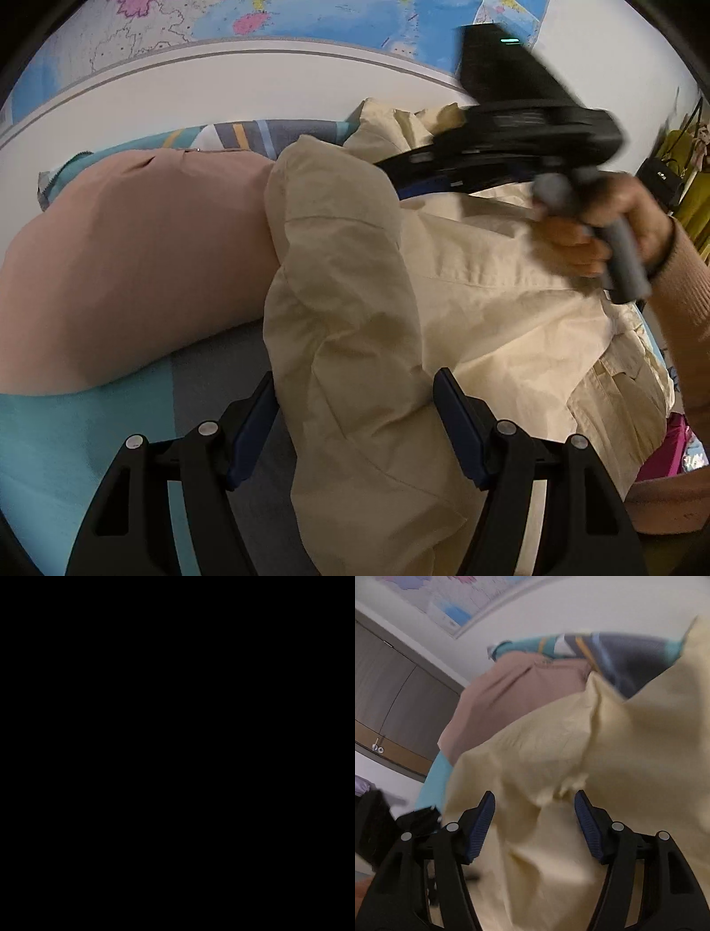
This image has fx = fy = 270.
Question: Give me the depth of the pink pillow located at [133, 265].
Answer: ~111mm

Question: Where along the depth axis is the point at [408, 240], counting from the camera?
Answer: ~166mm

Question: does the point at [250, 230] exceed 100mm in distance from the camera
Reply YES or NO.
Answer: YES

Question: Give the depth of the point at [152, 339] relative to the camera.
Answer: ~129mm

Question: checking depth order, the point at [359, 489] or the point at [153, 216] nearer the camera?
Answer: the point at [359, 489]

